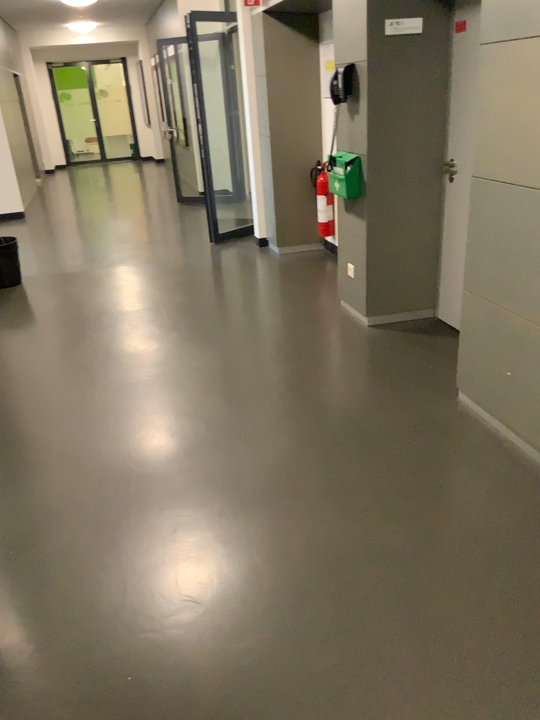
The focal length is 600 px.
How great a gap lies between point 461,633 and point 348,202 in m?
2.70

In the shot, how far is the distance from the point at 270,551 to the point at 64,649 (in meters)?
0.72

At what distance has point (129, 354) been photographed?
3811mm

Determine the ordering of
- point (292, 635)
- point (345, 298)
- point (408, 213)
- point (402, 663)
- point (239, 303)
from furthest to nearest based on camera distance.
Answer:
point (239, 303), point (345, 298), point (408, 213), point (292, 635), point (402, 663)

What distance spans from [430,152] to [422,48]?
1.86ft

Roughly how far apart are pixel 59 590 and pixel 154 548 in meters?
0.34

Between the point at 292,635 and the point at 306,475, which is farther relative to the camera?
the point at 306,475

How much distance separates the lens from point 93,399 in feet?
10.7

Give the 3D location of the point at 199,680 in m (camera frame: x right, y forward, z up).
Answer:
(-0.19, 1.65, -0.91)

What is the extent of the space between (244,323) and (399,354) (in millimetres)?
1150

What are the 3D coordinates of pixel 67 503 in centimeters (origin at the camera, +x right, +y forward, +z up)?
(-82, 243, -62)

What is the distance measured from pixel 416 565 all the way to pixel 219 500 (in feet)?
2.63

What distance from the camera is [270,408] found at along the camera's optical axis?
3.05m

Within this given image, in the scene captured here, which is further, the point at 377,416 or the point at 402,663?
the point at 377,416

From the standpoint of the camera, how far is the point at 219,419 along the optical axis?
9.77ft

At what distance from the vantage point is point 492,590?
1869 mm

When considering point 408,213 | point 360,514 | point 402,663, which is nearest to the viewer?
point 402,663

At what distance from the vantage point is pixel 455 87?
131 inches

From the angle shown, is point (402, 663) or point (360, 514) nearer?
point (402, 663)

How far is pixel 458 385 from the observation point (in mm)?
2883

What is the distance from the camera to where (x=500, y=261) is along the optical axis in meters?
2.43

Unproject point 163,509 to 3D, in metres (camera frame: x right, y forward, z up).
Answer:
(-0.42, 2.36, -0.62)

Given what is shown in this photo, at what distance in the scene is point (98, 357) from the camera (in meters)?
3.81
